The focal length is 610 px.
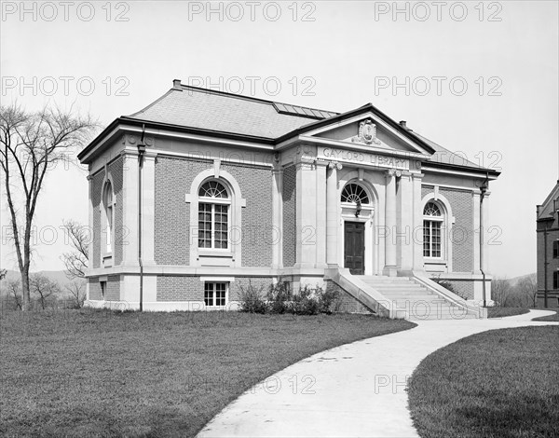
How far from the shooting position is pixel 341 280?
24.4 meters

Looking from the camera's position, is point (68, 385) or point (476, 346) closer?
point (68, 385)

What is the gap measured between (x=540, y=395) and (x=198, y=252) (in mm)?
18193

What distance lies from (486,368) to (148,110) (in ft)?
62.1

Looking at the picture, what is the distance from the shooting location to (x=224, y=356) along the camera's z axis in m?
12.0

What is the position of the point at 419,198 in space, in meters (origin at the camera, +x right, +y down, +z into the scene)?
(6.57, -0.94, 28.73)

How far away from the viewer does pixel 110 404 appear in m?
7.92

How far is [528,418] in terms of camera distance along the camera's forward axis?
7355mm

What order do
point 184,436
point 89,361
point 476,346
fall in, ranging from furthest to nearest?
point 476,346, point 89,361, point 184,436

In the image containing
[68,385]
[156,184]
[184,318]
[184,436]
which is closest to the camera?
[184,436]

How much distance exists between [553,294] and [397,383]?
56.2 m

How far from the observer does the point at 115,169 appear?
25.8 metres

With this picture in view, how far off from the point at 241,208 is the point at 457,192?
12965 millimetres

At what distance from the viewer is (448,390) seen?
8.76 metres

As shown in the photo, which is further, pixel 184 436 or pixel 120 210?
pixel 120 210

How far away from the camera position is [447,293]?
82.2 ft

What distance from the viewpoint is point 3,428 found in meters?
6.94

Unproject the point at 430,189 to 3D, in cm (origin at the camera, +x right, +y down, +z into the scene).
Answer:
(787, -153, 3186)

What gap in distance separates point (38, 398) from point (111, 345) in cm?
559

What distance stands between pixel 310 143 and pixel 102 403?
18820mm

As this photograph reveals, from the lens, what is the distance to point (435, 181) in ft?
105

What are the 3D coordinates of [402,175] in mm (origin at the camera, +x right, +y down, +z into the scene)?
(5628, -1990, 28156)

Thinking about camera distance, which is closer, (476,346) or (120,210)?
(476,346)
